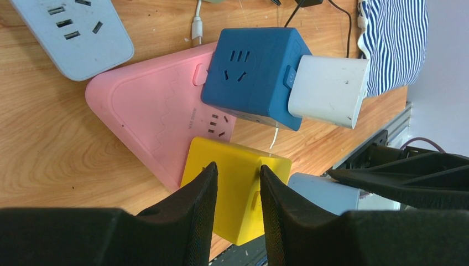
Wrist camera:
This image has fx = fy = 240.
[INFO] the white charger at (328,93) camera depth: 15 cm
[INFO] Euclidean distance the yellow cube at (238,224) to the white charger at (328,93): 10 cm
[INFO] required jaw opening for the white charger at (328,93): 4 cm
